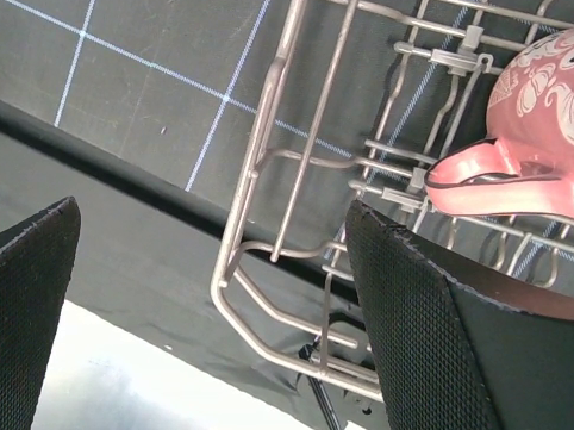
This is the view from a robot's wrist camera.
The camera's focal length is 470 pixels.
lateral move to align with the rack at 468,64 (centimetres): 13.6 right
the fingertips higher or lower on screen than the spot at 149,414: higher
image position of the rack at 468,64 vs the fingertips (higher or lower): higher
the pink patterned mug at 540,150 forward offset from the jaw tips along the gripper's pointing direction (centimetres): 4.1
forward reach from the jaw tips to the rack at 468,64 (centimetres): 11.5
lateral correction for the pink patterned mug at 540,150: right
